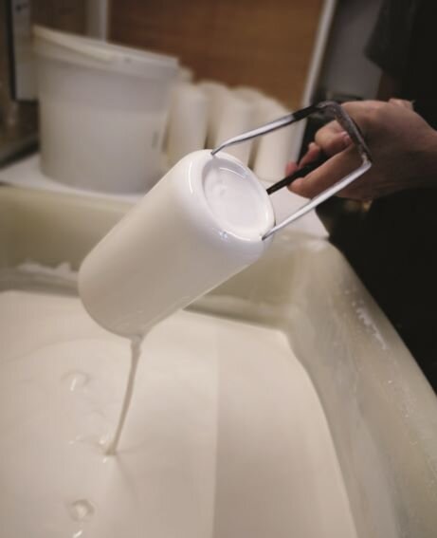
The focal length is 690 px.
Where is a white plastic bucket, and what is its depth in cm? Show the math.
Position in the image: (100, 112)
Edge pixels: (70, 34), (129, 192)
Apparent size = √((129 - 70)² + (192 - 34)²) = 169 px
True size ≈ 27.4 cm
Distance = focal length × true size / apparent size = 690 × 27.4 / 169 = 111.9 cm
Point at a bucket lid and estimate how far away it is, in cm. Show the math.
Position in the image: (103, 54)
Edge pixels: (35, 39), (177, 69)
Apparent size = √((177 - 35)² + (69 - 39)²) = 145 px
True size ≈ 22.3 cm
Distance = focal length × true size / apparent size = 690 × 22.3 / 145 = 106.1 cm
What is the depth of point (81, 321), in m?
1.108
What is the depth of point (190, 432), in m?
0.940
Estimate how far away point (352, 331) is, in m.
0.942
